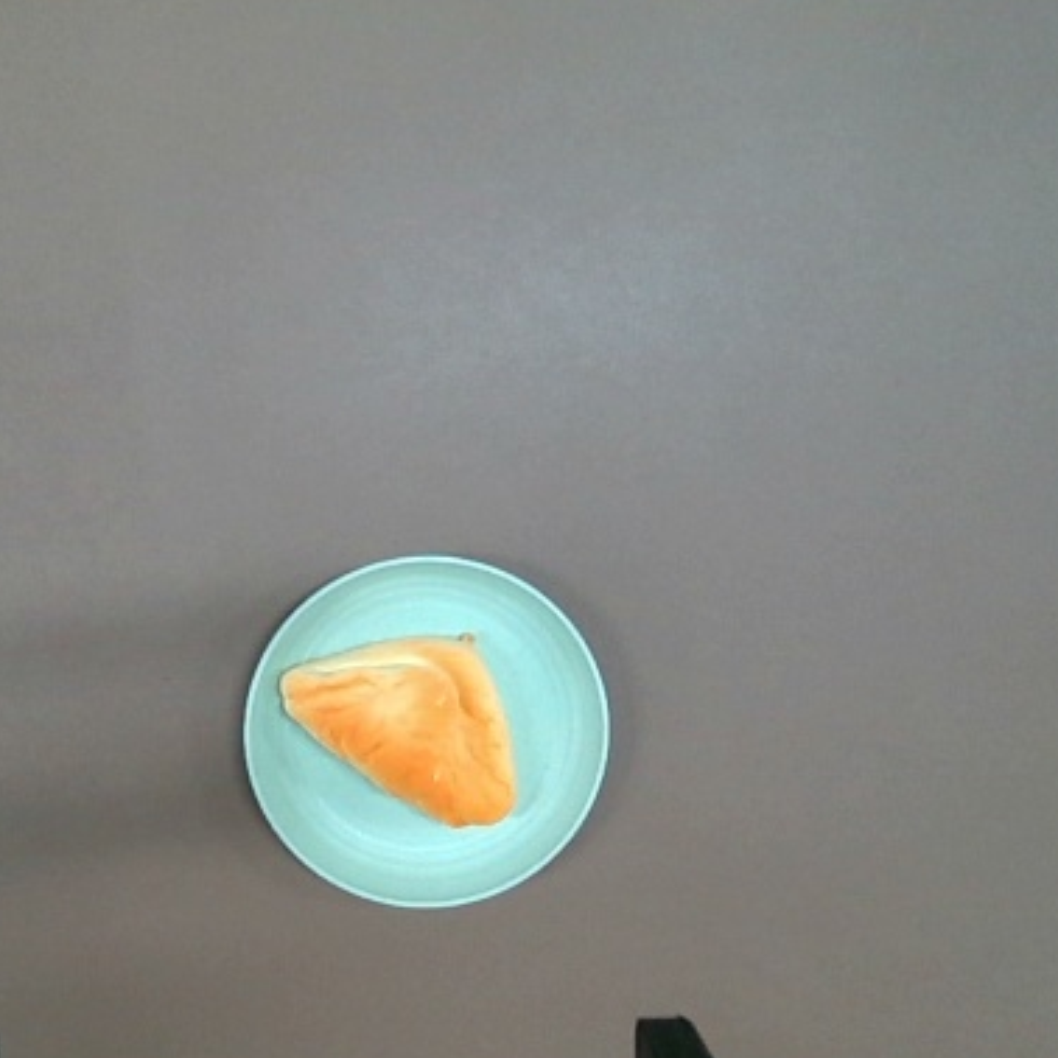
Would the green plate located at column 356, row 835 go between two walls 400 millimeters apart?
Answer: Yes.
